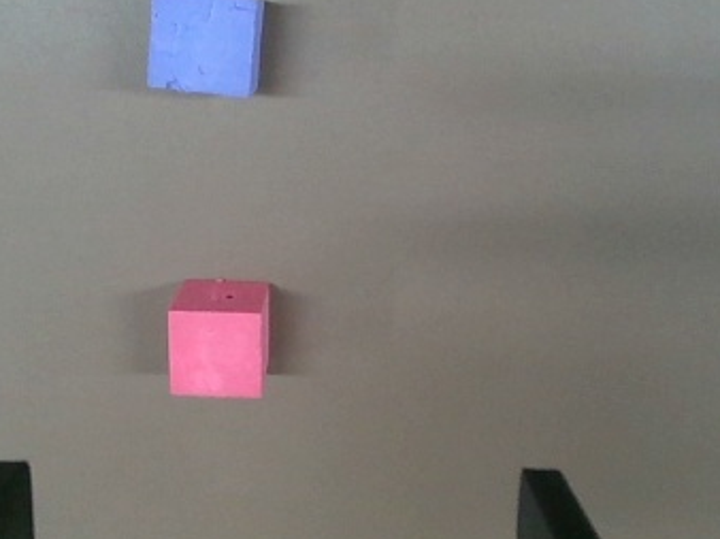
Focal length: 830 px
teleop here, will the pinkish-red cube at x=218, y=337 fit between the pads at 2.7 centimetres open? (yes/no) No
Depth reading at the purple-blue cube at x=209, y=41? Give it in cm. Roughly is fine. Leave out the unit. 49
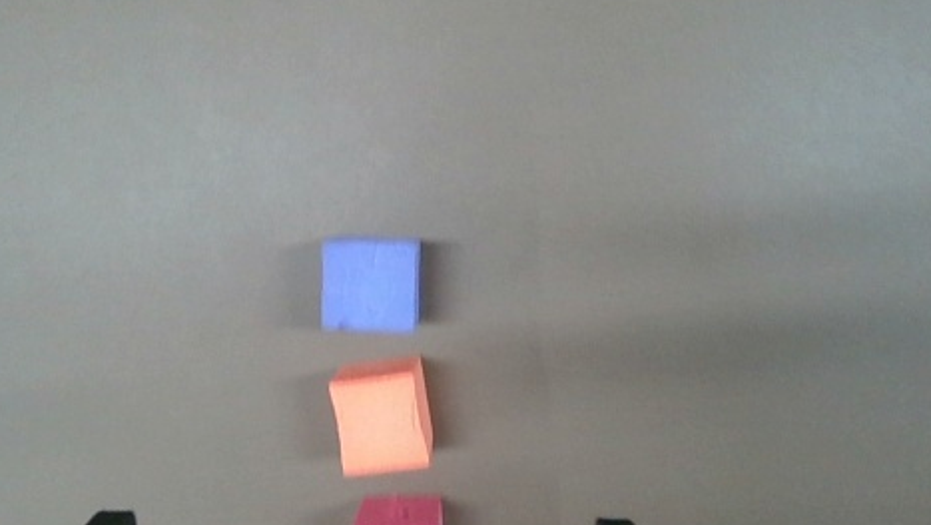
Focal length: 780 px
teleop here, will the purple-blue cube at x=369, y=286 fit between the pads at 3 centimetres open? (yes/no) No
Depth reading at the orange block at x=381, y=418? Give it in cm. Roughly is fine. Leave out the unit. 52
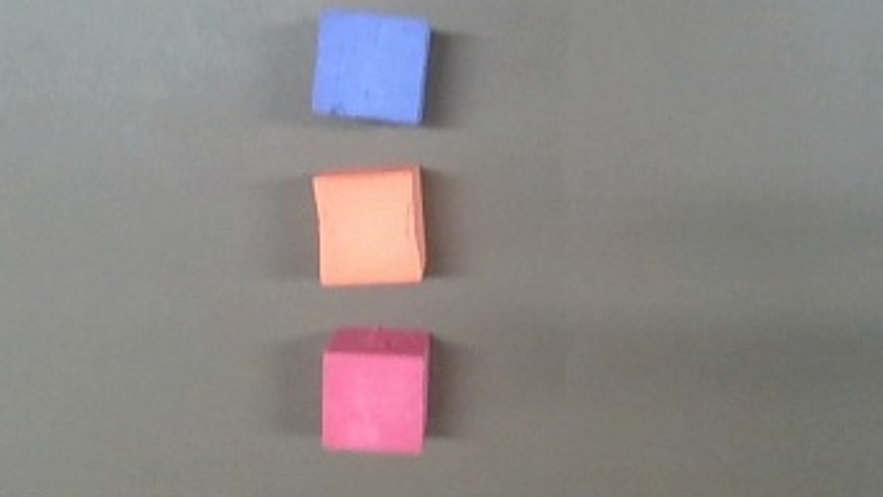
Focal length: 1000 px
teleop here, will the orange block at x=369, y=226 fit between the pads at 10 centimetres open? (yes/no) Yes
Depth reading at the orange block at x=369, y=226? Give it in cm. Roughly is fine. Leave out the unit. 57
